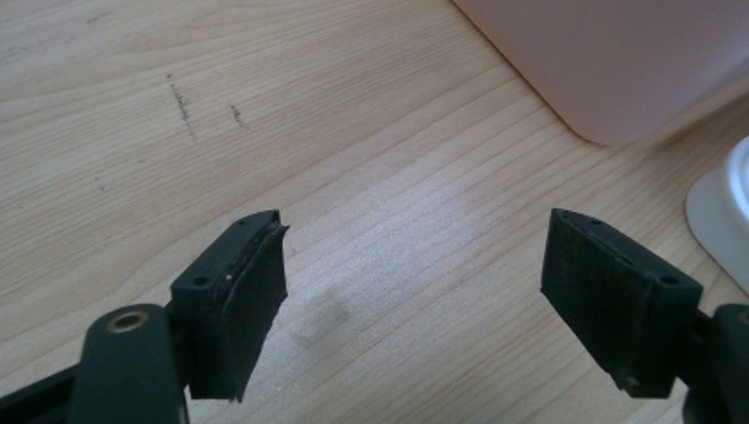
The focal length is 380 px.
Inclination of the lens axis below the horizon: 69°
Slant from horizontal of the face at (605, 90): 84°
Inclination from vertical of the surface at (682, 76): 4°
